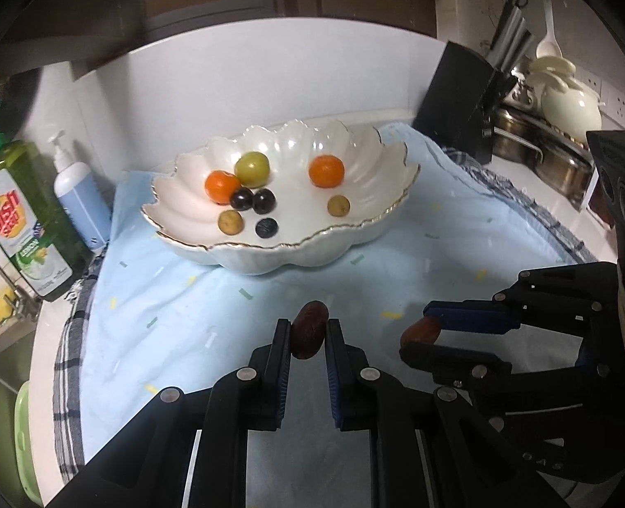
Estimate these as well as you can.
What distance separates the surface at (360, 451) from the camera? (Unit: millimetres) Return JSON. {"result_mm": 114}
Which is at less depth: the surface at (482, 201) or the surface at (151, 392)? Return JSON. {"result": "surface at (151, 392)"}
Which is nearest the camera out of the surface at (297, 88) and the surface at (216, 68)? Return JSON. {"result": "surface at (216, 68)"}
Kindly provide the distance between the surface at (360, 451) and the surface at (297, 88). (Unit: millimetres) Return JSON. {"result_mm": 448}
